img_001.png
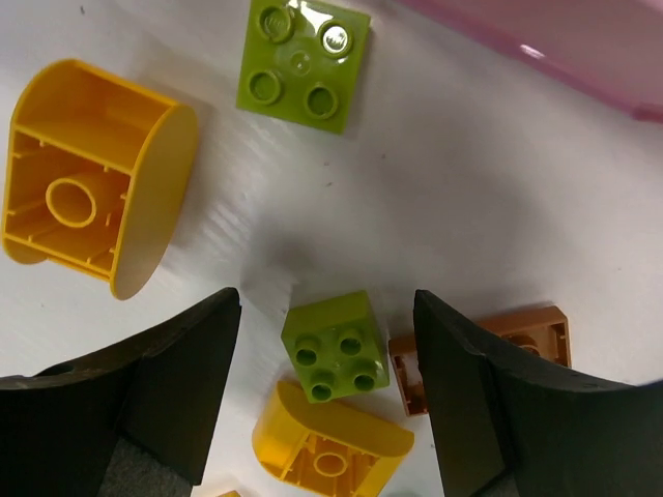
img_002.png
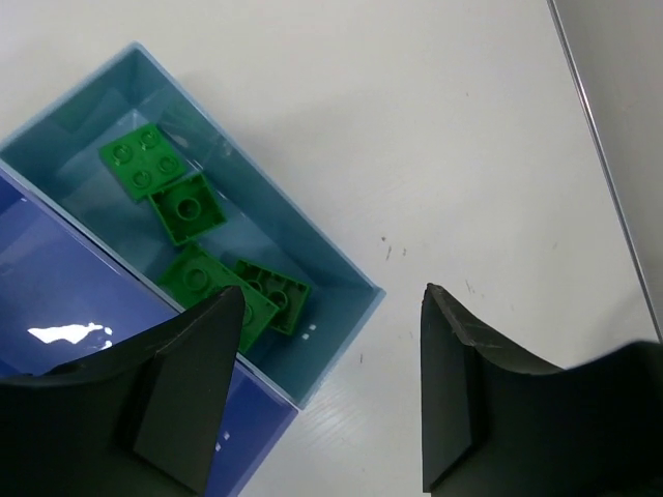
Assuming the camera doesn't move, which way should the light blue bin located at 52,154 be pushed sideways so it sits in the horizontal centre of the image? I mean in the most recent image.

right

